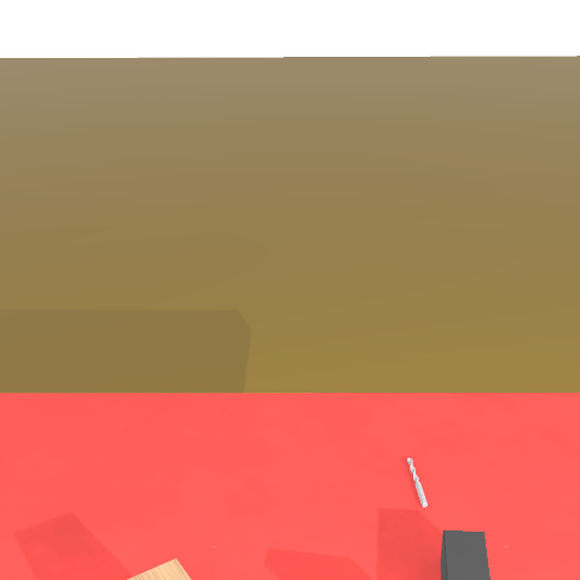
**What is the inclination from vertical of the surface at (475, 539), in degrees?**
90

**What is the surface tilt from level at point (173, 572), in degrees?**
0

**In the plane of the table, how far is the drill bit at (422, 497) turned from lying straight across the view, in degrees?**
85

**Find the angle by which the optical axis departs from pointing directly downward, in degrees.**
63

